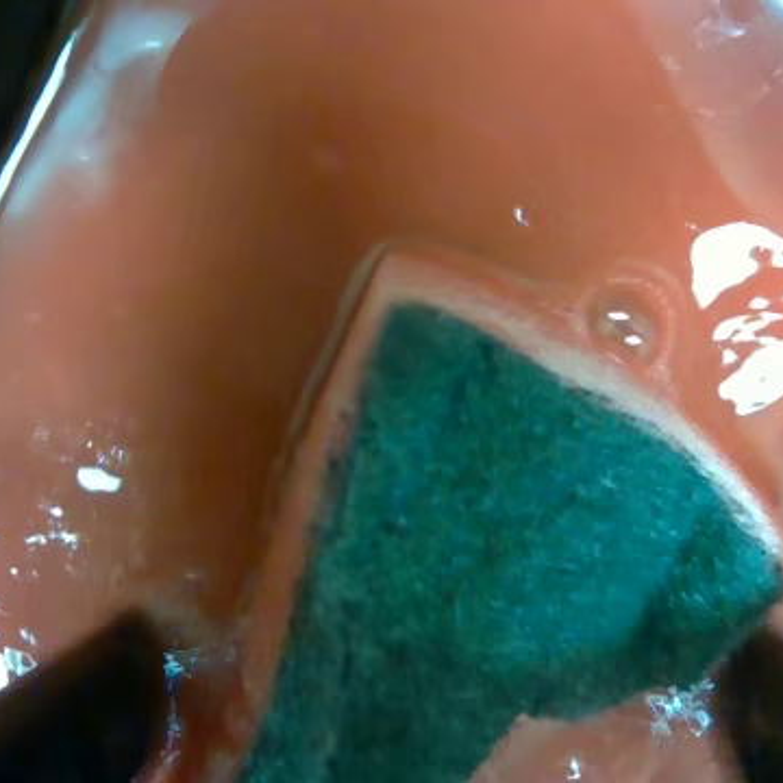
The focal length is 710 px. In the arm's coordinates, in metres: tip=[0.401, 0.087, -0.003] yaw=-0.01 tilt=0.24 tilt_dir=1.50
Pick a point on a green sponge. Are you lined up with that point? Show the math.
Green sponge: at (540, 577)
Spot straight below the gripper: (436, 643)
Error right in the picture: about 0.012 m
Error up in the picture: about 0.018 m
Picture right, in the arm's axes = (cos(yaw), sin(yaw)) = (cos(-0.01), sin(-0.01)) = (1.000, -0.010)
Picture up, in the arm's axes = (-sin(yaw), cos(yaw)) = (0.010, 1.000)
Move = error right * picture right + error up * picture up = 0.012 * (1.000, -0.010) + 0.018 * (0.010, 1.000) = (0.012, 0.018) m
New position = tip + move = (0.401, 0.087) + (0.012, 0.018) = (0.413, 0.105) m
Distance to move = sqrt(0.012^2 + 0.018^2) = 0.022 m
Lined up (within 0.02 m)? 0.022 >= 0.02, so no
